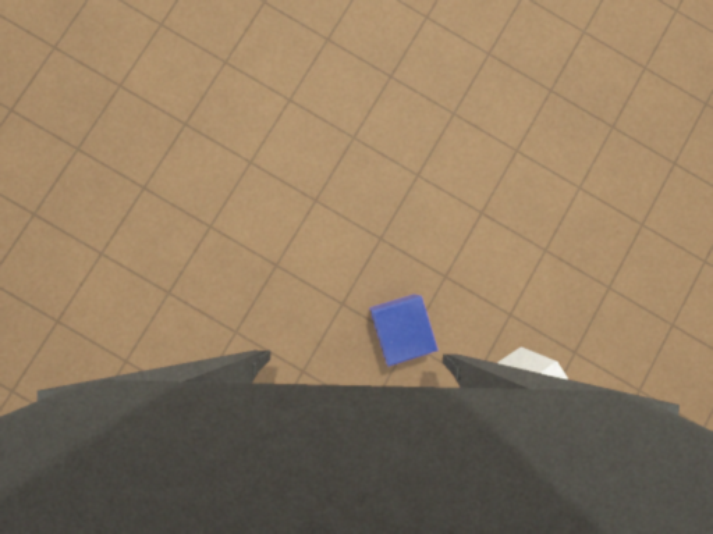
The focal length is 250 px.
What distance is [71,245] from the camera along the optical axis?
171 millimetres

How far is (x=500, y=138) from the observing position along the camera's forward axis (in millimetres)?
183

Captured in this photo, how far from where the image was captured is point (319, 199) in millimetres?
177

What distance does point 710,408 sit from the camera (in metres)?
0.18

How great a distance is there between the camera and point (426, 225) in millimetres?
179

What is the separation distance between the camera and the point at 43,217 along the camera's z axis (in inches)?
6.75

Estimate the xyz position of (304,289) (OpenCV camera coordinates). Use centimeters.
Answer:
(-3.6, 1.6, 17.4)

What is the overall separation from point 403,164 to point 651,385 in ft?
0.78

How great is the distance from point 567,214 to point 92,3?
14.71 inches

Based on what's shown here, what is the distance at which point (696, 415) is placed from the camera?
0.18 metres

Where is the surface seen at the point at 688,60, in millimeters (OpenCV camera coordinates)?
(252, -157, 189)

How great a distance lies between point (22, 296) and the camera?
0.17 m

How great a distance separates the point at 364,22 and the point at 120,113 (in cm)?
18.6

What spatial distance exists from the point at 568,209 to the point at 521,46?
12.6cm

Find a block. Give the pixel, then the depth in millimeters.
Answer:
(403,328), 154 millimeters
